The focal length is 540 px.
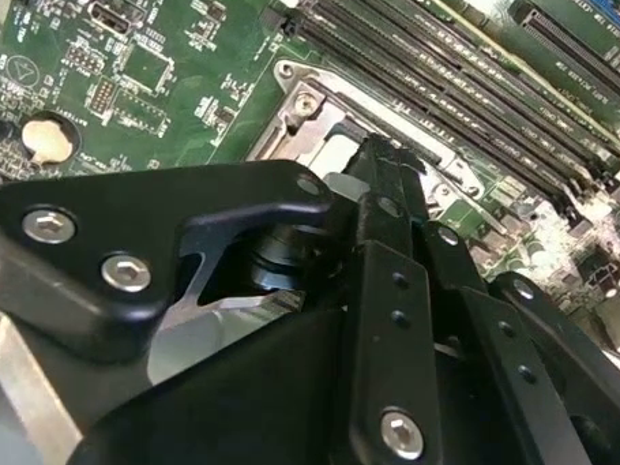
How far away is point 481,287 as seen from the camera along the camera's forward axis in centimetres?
10.9

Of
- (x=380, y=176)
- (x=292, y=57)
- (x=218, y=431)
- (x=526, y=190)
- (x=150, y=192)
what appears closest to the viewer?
(x=218, y=431)

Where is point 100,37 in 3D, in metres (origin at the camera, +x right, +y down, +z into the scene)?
(-0.078, -0.073, 0.203)

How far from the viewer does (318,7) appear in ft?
0.60

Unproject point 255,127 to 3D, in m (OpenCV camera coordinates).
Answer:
(-0.022, -0.043, 0.219)

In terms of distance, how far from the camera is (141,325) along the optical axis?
0.229ft

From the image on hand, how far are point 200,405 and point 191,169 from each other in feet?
0.15

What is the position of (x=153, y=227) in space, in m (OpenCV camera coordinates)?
(-0.023, -0.001, 0.082)

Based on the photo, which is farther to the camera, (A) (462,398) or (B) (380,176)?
(B) (380,176)

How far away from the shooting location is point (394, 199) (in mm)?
125

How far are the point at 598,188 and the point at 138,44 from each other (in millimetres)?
191

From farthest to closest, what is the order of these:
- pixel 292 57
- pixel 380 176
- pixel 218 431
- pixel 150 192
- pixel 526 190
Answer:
pixel 526 190 → pixel 292 57 → pixel 380 176 → pixel 150 192 → pixel 218 431

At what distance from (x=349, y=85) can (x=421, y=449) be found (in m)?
0.16

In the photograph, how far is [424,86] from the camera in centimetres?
20.2

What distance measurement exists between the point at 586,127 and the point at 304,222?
153mm

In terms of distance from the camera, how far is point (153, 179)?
0.298ft

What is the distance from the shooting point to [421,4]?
0.18 metres

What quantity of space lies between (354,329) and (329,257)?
0.04 m

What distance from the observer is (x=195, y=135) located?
0.22m

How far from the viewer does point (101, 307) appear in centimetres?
6.7

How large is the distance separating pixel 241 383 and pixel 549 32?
0.17 metres

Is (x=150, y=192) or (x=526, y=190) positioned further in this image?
(x=526, y=190)

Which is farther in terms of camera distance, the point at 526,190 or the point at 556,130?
the point at 526,190
